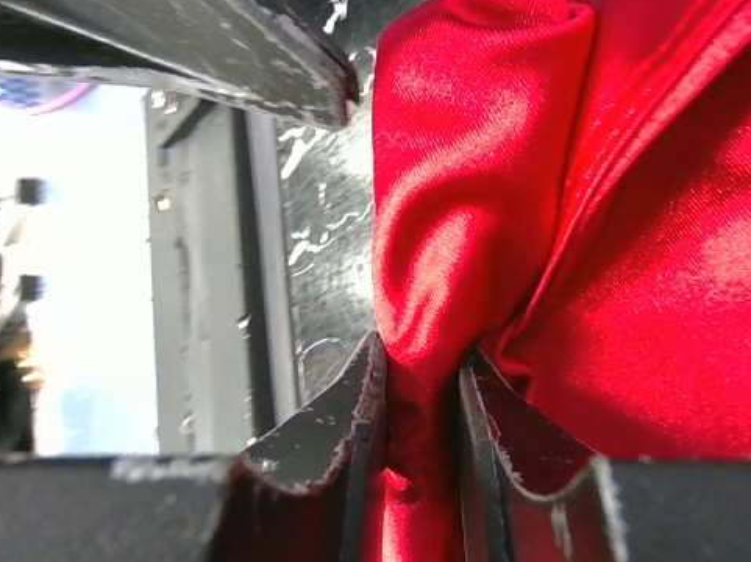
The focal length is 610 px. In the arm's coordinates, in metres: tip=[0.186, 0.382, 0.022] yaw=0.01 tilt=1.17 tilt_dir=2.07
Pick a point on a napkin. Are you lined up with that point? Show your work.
Napkin: at (419, 405)
Where the gripper would land if lowered vertically: (467, 348)
Gap right in the picture ≈ 0.018 m, after correcting for the viewing angle (in raw pixels, the point is left of the landing spot)
Gap up in the picture ≈ -0.009 m
Picture right, in the arm's axes = (cos(yaw), sin(yaw)) = (cos(0.01), sin(0.01)) = (1.000, 0.010)
Picture up, in the arm's axes = (-sin(yaw), cos(yaw)) = (-0.010, 1.000)
Move = gap right × picture right + gap up × picture up = 0.018 × (1.000, 0.010) + (-0.009) × (-0.010, 1.000) = (0.018, -0.009) m
Target = tip + move = (0.186, 0.382) + (0.018, -0.009) = (0.204, 0.373) m
Distance to move = √(0.018² + (-0.009)²) = 0.02012 m
Lined up (within 0.02 m)? 0.02012 ≥ 0.02, so no
